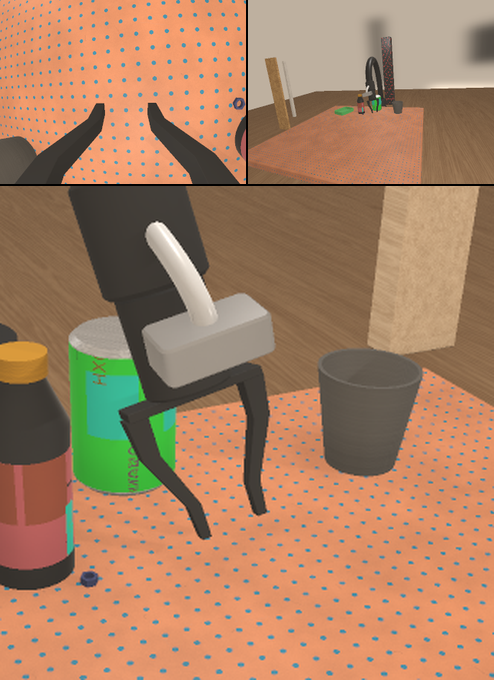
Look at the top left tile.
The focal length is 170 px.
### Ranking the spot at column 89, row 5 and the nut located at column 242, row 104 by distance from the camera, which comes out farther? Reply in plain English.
I'd go with the spot at column 89, row 5.

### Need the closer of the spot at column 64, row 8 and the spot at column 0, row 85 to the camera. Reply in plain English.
Pretty sure it's the spot at column 64, row 8.

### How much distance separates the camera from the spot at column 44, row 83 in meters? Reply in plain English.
Roughly 0.171 m from the viewpoint.

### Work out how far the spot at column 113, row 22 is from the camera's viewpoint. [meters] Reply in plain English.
0.146 m from the camera.

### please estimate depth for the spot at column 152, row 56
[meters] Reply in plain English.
Estimated at 0.140 m.

